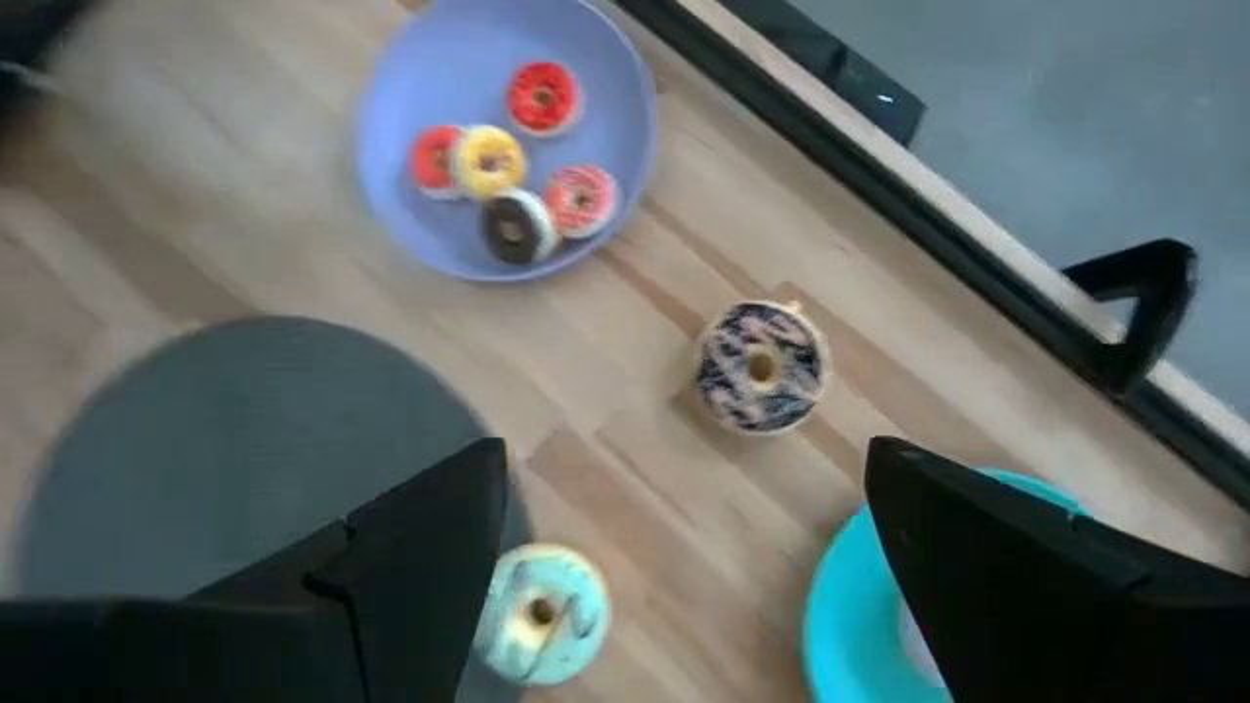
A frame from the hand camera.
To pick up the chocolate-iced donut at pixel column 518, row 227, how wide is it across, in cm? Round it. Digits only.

4

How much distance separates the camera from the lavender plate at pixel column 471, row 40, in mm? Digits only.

425

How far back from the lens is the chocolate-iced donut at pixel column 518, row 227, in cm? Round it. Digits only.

39

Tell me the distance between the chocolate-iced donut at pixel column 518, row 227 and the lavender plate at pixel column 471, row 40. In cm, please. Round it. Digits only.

14

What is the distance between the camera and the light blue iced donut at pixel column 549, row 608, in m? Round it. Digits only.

0.39

